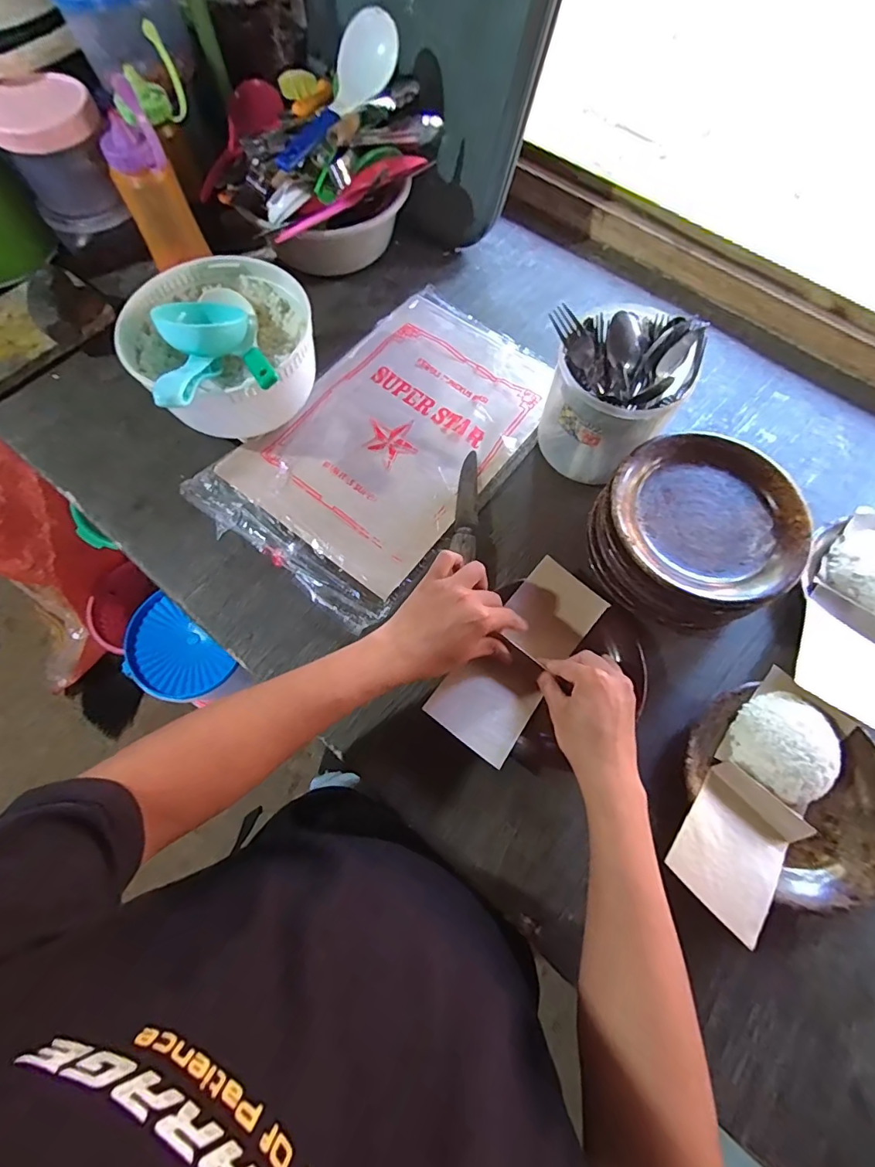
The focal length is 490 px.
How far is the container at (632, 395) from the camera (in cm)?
54.1
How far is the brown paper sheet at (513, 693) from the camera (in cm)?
49.2
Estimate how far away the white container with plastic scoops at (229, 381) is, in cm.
55.3
